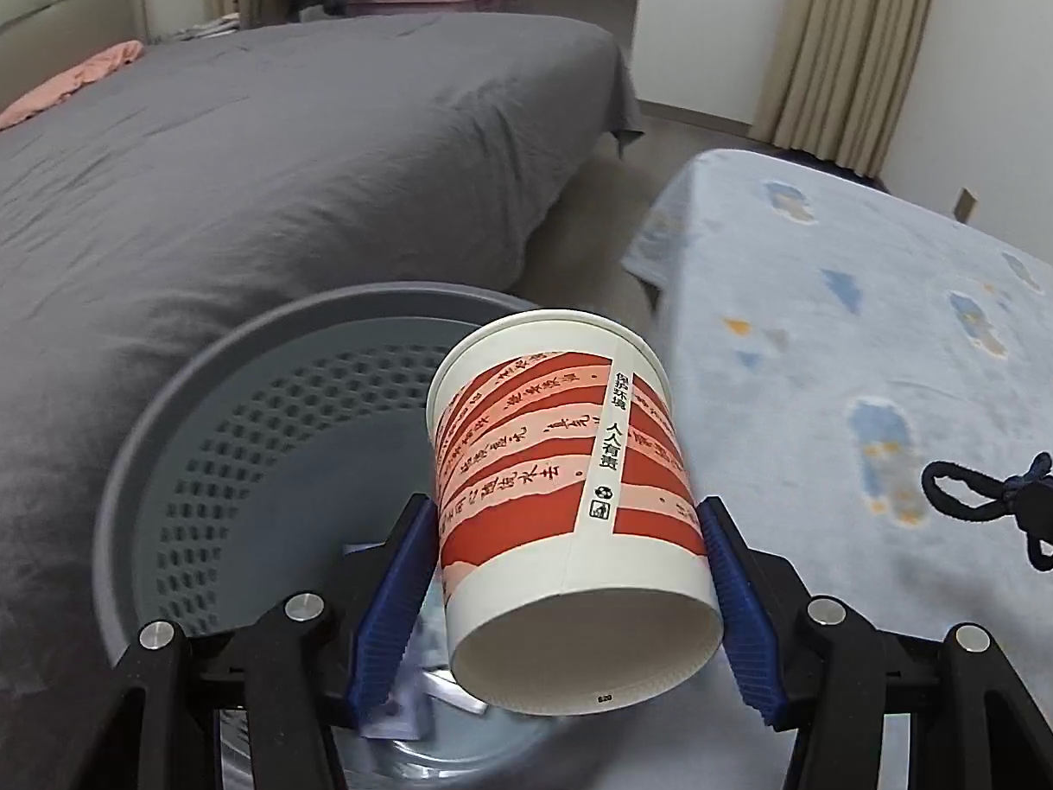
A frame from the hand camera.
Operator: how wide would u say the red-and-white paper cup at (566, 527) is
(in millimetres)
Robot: 52 millimetres
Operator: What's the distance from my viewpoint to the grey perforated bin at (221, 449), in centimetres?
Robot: 25.1 centimetres
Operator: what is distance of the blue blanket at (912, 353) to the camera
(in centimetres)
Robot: 31.7 centimetres
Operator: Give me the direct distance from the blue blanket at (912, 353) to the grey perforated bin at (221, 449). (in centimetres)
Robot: 44.7 centimetres
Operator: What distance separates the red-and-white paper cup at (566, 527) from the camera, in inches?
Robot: 3.4 inches
